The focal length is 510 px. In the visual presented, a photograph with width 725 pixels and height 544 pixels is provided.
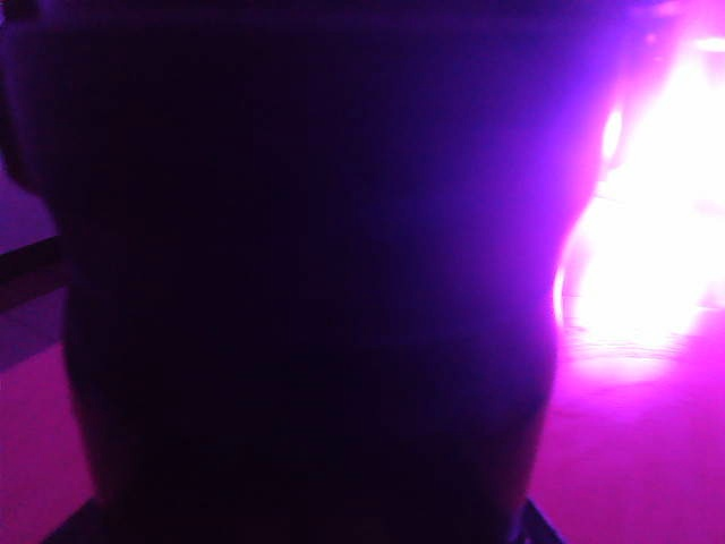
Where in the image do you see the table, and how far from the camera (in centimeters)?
[634,453], 50.6 centimeters

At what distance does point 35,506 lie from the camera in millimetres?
399

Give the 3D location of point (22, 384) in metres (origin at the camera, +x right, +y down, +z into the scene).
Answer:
(-0.349, 0.115, 0.520)

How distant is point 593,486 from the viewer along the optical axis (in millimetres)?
466

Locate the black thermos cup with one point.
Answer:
(307, 283)

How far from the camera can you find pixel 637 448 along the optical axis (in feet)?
1.689

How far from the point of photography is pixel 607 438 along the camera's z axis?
0.523 m

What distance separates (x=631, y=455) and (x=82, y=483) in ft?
1.633

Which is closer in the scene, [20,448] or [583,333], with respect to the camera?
[20,448]

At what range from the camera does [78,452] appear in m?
0.449

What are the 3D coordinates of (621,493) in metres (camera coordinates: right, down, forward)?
(0.225, 0.199, 0.461)

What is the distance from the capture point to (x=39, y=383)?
524mm

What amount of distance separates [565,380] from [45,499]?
1.721ft

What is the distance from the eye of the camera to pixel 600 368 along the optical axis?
62.8cm

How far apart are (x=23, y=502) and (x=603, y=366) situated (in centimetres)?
60.7

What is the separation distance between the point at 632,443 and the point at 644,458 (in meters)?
0.019

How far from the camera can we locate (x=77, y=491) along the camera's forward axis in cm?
41.5
